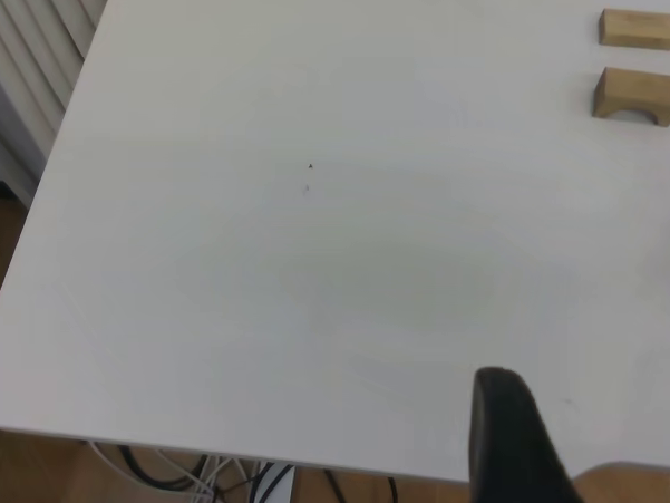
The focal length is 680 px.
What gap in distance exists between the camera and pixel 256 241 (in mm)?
544

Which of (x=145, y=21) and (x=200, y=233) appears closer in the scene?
(x=200, y=233)

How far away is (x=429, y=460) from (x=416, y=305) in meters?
0.113

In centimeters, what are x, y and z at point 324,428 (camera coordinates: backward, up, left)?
(-47.4, -12.4, 0.7)

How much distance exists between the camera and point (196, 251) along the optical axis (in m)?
0.542

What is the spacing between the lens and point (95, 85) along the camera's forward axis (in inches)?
24.52

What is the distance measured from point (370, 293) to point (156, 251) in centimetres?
17.3

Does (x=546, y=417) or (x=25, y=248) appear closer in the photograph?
(x=546, y=417)

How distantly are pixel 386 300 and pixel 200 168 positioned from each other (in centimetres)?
19.6

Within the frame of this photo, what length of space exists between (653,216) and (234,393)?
0.349 m

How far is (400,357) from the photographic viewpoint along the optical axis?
494 millimetres

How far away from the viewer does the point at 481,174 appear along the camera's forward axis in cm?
56.1

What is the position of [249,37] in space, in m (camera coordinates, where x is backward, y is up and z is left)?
(-0.640, 0.198, 0.079)

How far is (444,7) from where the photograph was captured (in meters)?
0.645

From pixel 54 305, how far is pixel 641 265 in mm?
447

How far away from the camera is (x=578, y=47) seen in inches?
24.24

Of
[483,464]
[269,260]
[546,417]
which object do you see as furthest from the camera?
[269,260]

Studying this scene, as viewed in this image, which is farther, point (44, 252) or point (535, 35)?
point (535, 35)

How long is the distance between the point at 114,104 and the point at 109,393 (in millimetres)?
262

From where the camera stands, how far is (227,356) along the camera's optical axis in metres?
0.502

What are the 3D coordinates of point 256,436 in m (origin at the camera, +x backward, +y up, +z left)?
(-0.474, -0.129, 0.054)

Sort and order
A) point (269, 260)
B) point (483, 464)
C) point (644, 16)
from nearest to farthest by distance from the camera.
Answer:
point (483, 464)
point (269, 260)
point (644, 16)

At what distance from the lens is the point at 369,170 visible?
22.38 inches
